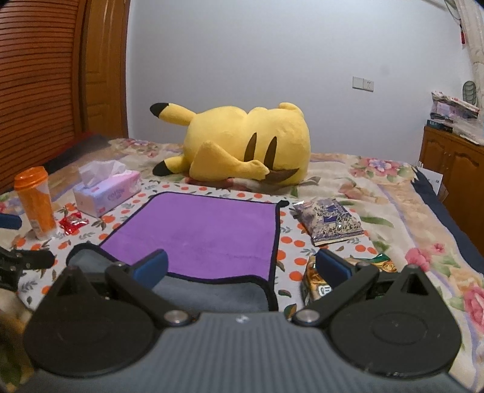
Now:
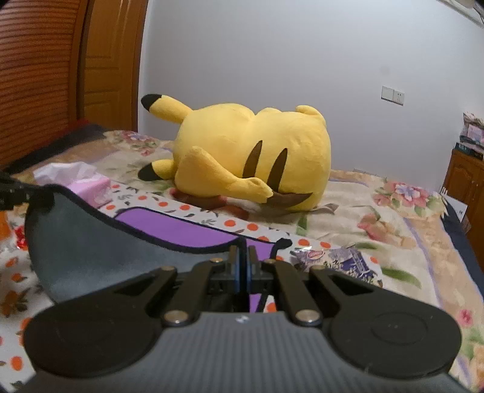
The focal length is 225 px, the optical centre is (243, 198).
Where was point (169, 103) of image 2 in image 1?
[177, 109]
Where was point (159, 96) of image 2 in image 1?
[167, 104]
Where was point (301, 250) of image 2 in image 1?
[297, 204]
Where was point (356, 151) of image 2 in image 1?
[334, 138]
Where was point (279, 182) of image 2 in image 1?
[272, 162]
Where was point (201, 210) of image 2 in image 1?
[216, 189]
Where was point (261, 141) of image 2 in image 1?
[255, 133]
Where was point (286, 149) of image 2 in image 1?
[275, 137]
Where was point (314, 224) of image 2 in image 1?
[303, 192]
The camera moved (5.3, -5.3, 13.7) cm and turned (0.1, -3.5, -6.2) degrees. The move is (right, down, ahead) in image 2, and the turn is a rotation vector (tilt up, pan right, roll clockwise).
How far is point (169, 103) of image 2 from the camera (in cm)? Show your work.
In image 1: (177, 109)
Lens distortion: too large to triangulate
Depth by eye ~ 52.9 cm
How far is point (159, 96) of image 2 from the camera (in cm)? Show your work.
In image 1: (167, 104)
Lens distortion: too large to triangulate
Depth by eye ~ 53.4 cm
